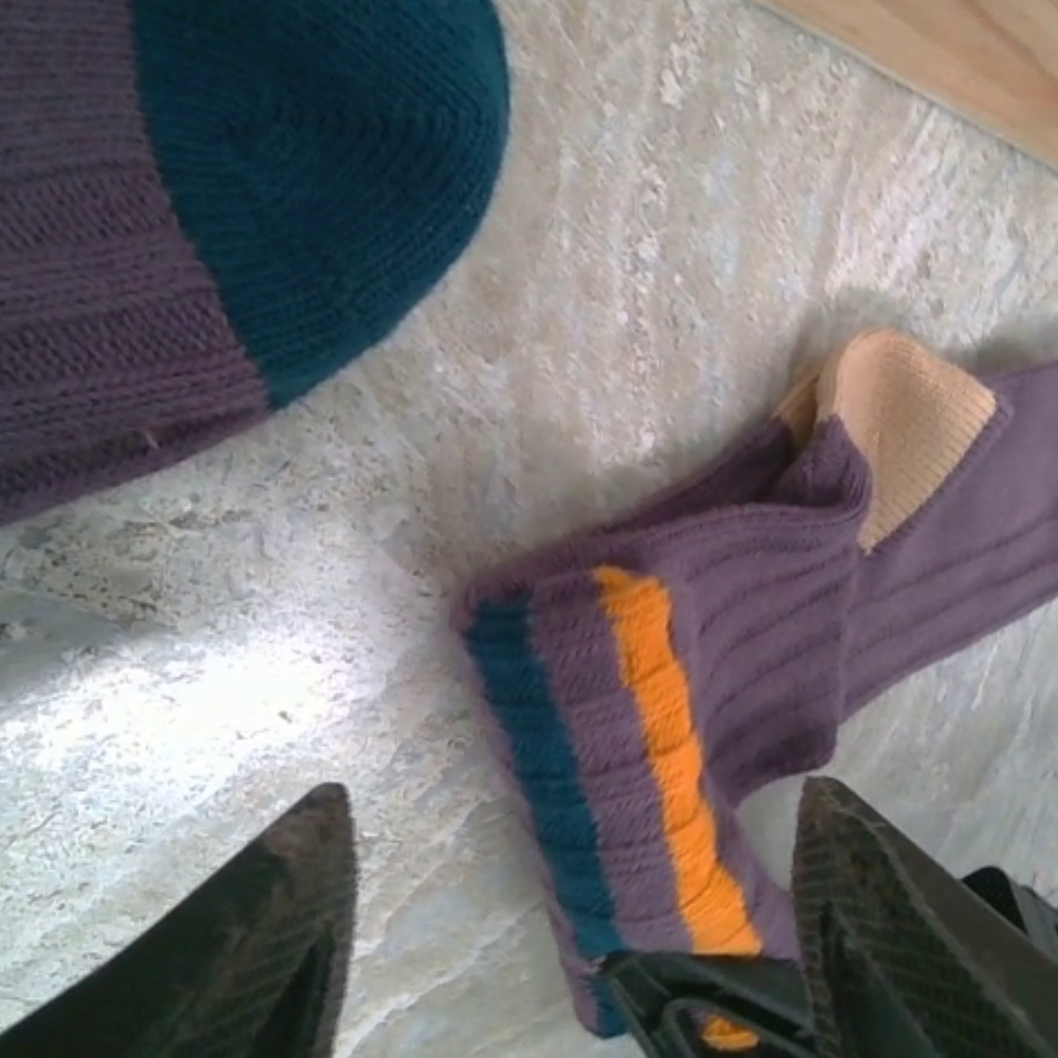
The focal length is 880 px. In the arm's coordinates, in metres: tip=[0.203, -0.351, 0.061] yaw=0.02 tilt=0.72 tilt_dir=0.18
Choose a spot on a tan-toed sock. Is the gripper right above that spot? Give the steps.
Tan-toed sock: pixel (949, 523)
Spot straight below the gripper: (346, 649)
Offset right in the picture ≈ 0.165 m
Offset up in the picture ≈ -0.018 m, ignoring height (the point only appears above the landing spot because of the viewpoint)
Picture right, in the arm's axes = (cos(yaw), sin(yaw)) = (cos(0.02), sin(0.02)) = (1.000, 0.020)
Picture up, in the arm's axes = (-sin(yaw), cos(yaw)) = (-0.020, 1.000)
Move = offset right × picture right + offset up × picture up = 0.165 × (1.000, 0.020) + (-0.018) × (-0.020, 1.000) = (0.165, -0.015) m
Goal = tip + move = (0.203, -0.351) + (0.165, -0.015) = (0.368, -0.366) m
Distance to move = √(0.165² + (-0.015)²) = 0.166 m
Lined up (within 0.02 m)? 0.166 ≥ 0.02, so no
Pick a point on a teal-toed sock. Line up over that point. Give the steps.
Teal-toed sock: pixel (117, 187)
Spot straight below the gripper: (346, 649)
Offset right in the picture ≈ -0.024 m
Offset up in the picture ≈ 0.065 m
Picture right, in the arm's axes = (cos(yaw), sin(yaw)) = (cos(0.02), sin(0.02)) = (1.000, 0.020)
Picture up, in the arm's axes = (-sin(yaw), cos(yaw)) = (-0.020, 1.000)
Move = offset right × picture right + offset up × picture up = -0.024 × (1.000, 0.020) + 0.065 × (-0.020, 1.000) = (-0.025, 0.065) m
Goal = tip + move = (0.203, -0.351) + (-0.025, 0.065) = (0.178, -0.286) m
Distance to move = √((-0.025)² + 0.065²) = 0.070 m
Lined up already (within 0.02 m)? 0.070 ≥ 0.02, so no
